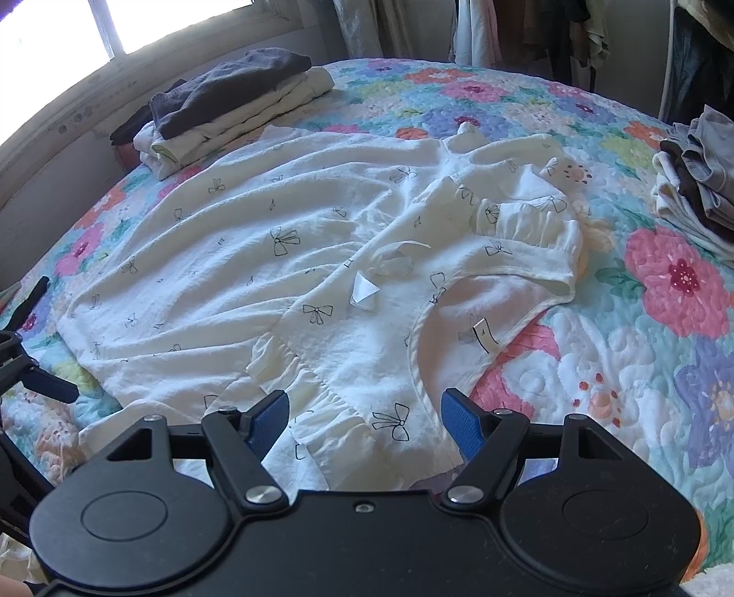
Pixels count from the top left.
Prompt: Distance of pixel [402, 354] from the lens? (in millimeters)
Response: 263 mm.

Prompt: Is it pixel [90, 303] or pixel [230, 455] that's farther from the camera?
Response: Pixel [90, 303].

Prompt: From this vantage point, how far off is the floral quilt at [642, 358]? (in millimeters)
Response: 225 mm.

